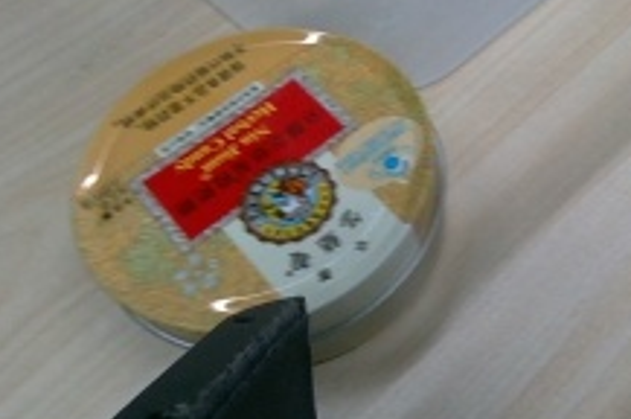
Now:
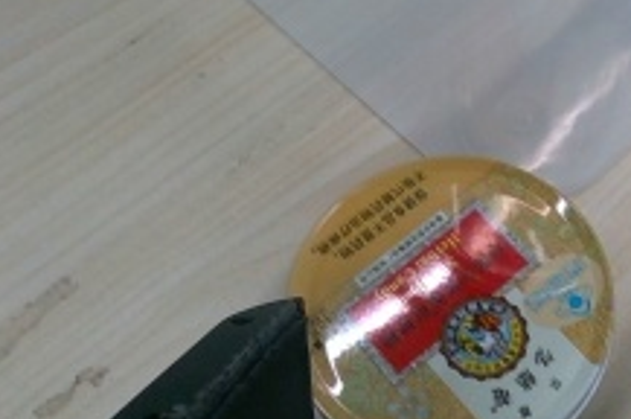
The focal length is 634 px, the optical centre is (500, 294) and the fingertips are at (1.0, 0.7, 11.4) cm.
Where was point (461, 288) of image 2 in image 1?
[269, 155]
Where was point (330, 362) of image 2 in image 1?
[117, 232]
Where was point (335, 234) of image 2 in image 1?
[141, 107]
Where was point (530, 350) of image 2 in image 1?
[337, 213]
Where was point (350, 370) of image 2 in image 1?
[138, 240]
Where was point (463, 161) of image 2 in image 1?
[286, 33]
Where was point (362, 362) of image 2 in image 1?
[152, 231]
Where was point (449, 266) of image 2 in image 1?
[259, 134]
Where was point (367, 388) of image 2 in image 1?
[154, 257]
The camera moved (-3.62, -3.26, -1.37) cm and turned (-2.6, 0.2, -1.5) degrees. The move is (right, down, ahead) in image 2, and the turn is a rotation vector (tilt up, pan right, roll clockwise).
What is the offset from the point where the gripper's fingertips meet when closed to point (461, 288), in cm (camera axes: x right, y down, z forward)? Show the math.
Match in image 1: (269, 155)
Lens distortion: small
Without the rotation = (269, 155) rotated by (2.6, -0.2, 1.5) degrees = (268, 118)
Parallax in x = 268 - 461 = -193 px
Pixels from centre = 268 - 500 = -232 px
Depth = (focal length * move right - pixels from centre * move ahead) / parallax = (634 * (-3.62) - (-232) * (-1.37)) / (-193) = (-2295.08 - 317.84) / (-193) = -2612.92 / (-193) = 13.5 cm
Right of the camera = (x - centre x) * depth / focal length = (461 - 500) * 13.5 / 634 = -0.8 cm
Down from the camera = (y - centre y) * depth / focal length = (288 - 294) * 13.5 / 634 = -0.1 cm
Offset = (right, down, depth) - fingertips = (-0.8, -0.1, 13.5) - (1.0, 0.7, 11.4) = (-1.8, -0.8, 2.1) cm
Between the fingers? no
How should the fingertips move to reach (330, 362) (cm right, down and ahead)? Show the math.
Match in image 1: (117, 232)
Lens distortion: small
Without the rotation = (117, 232) rotated by (2.6, -0.2, 1.5) degrees = (114, 193)
Parallax in x = 114 - 330 = -216 px
Pixels from centre = 114 - 500 = -386 px
Depth = (focal length * move right - pixels from centre * move ahead) / parallax = (634 * (-3.62) - (-386) * (-1.37)) / (-216) = (-2295.08 - 528.82) / (-216) = -2823.9 / (-216) = 13.1 cm
Right of the camera = (x - centre x) * depth / focal length = (330 - 500) * 13.1 / 634 = -3.5 cm
Down from the camera = (y - centre y) * depth / focal length = (362 - 294) * 13.1 / 634 = 1.4 cm
Offset = (right, down, depth) - fingertips = (-3.5, 1.4, 13.1) - (1.0, 0.7, 11.4) = (-4.5, 0.7, 1.7) cm
Between the fingers? maybe
